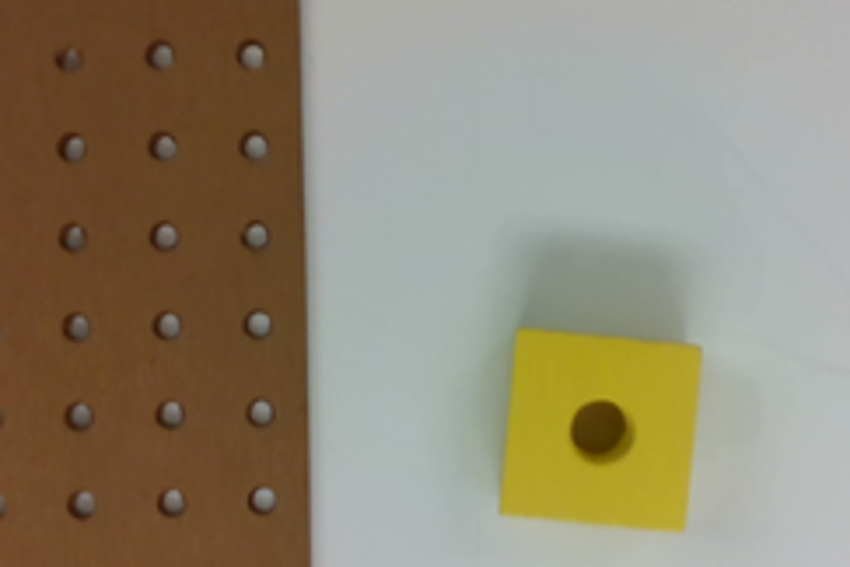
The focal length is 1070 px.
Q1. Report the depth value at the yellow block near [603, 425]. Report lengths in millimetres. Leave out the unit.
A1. 291

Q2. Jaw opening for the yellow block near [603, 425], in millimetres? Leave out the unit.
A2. 46

